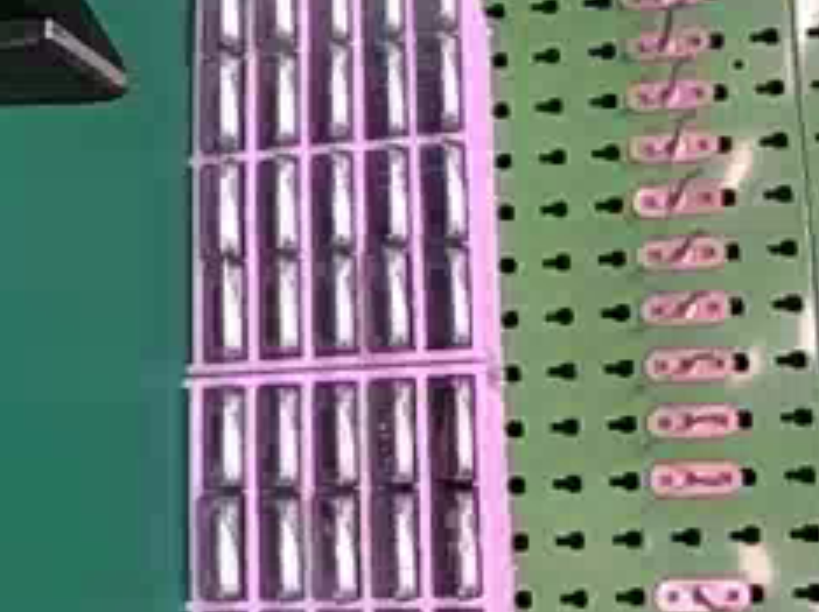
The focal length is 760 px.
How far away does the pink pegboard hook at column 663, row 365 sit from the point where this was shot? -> I'd say 0.667 m.
